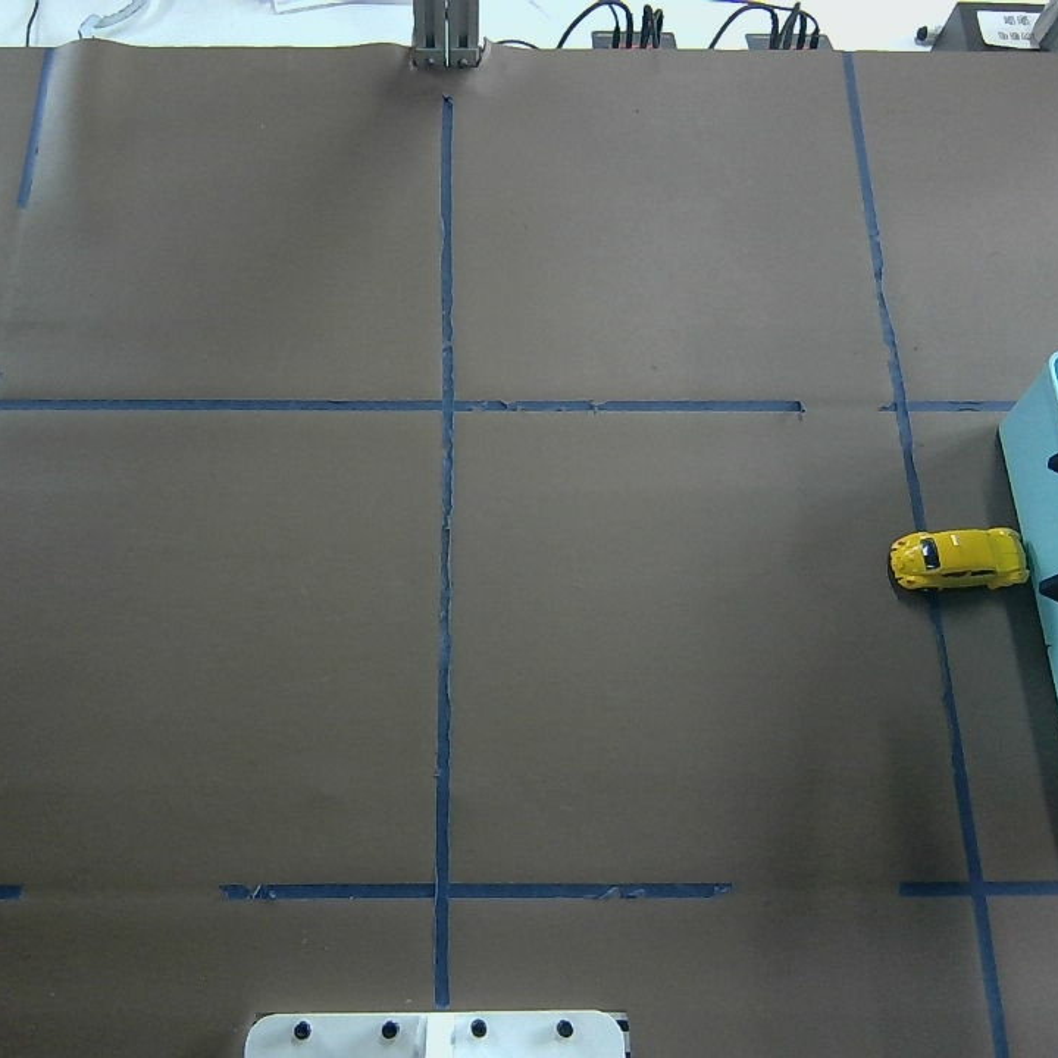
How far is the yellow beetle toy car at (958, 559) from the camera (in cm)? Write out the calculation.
Edges: (891, 559), (1026, 559)
Real size ≈ 10.5 cm
Size in the image = 1026 - 891 = 135 px
Focal length ≈ 1030 px
Distance from the camera = focal length × real size / size in the image = 1030 × 10.5 / 135 = 80.1 cm
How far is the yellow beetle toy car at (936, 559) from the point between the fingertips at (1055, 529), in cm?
18.1
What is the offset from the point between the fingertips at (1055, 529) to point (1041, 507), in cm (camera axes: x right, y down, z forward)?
9.7, -1.7, 19.1
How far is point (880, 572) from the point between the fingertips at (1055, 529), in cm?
22.0
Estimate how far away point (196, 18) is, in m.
1.194
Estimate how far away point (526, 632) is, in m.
0.825
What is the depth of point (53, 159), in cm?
98.2
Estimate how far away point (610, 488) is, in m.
0.868
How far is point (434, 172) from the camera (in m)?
0.986
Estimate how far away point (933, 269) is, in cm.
95.1
